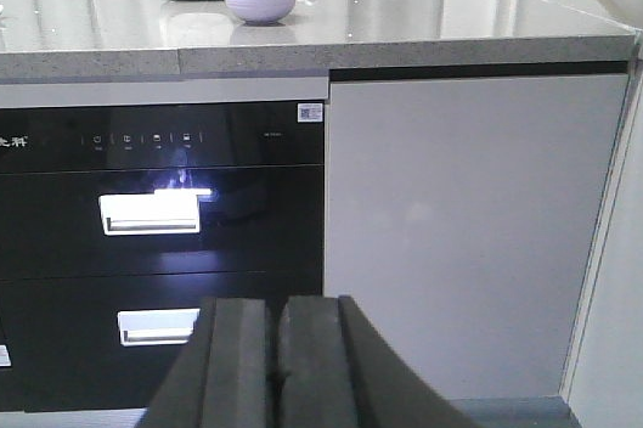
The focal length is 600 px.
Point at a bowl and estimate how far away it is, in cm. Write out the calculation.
Position in the image: (258, 3)
Edges: (226, 3), (294, 3)
Apparent size = 294 − 226 = 68 px
Real size ≈ 11.6 cm
Depth = focal length × real size ÷ apparent size = 600 × 11.6 ÷ 68 = 102.4 cm
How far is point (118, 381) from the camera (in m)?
1.182
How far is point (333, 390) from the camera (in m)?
0.084
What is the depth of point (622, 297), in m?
0.999
